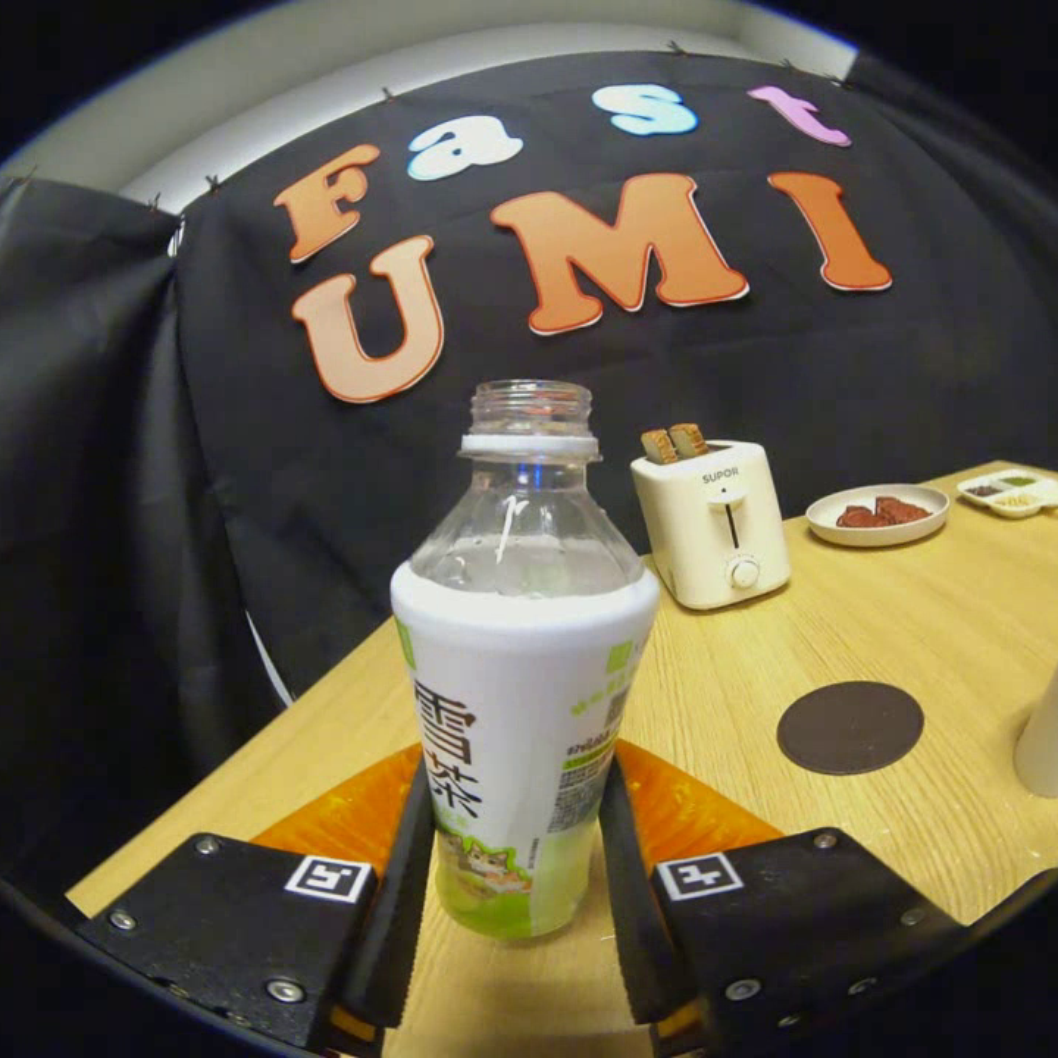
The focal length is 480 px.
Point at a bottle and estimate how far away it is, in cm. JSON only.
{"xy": [522, 706], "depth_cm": 8.5}
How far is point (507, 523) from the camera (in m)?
0.091
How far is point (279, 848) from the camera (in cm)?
7.5
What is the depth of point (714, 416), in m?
0.615
